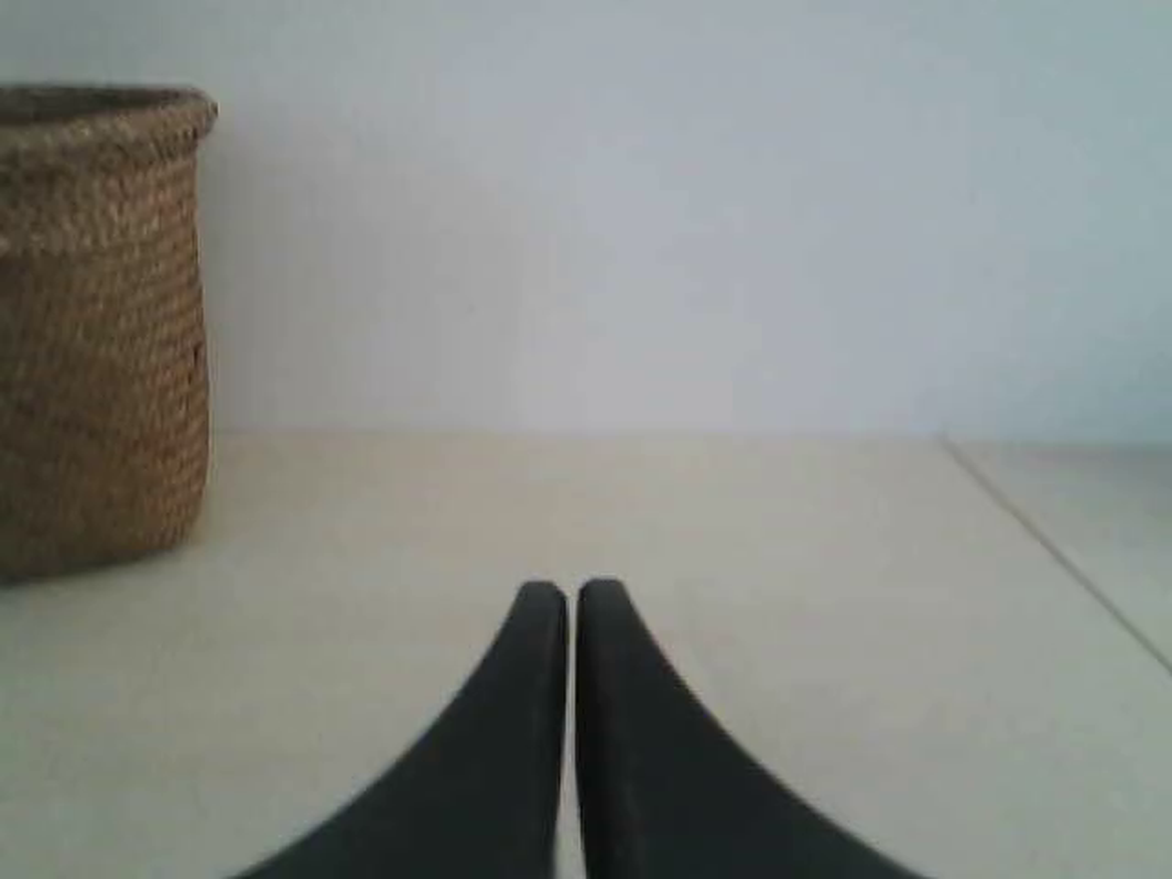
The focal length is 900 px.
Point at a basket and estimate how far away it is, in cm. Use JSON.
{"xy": [103, 365], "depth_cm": 46.5}
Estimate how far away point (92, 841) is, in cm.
36.0
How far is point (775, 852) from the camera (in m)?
0.061
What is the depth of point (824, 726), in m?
0.442
